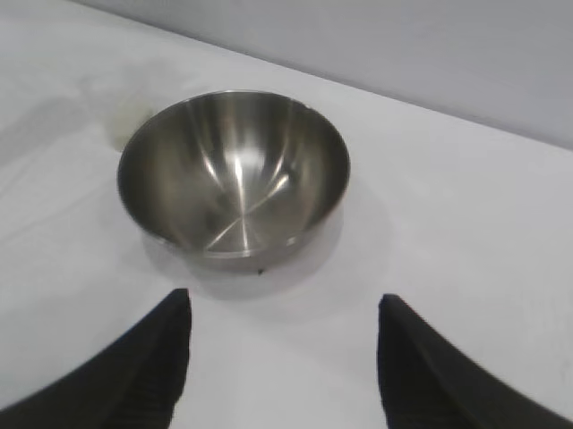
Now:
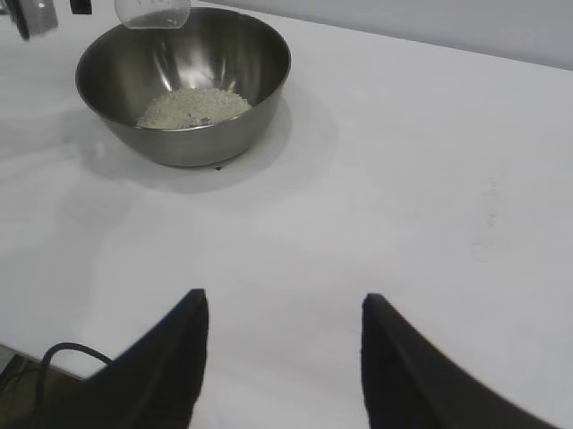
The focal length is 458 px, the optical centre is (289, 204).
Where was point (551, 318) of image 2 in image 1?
out of view
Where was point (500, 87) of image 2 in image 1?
[508, 132]
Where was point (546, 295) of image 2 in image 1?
out of view
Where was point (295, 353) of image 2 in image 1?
out of view
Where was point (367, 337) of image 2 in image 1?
on the gripper
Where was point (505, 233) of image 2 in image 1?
[533, 284]
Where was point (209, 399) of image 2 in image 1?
out of view
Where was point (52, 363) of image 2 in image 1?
out of view
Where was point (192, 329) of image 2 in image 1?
on the gripper
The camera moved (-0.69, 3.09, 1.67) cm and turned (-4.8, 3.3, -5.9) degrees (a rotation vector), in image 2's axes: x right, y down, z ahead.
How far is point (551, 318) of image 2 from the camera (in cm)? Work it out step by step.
In image 1: out of view, so can't triangulate
Depth by eye ≈ 36.6 cm
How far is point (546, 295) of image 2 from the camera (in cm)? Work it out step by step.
In image 1: out of view, so can't triangulate
Depth by eye ≈ 37.8 cm
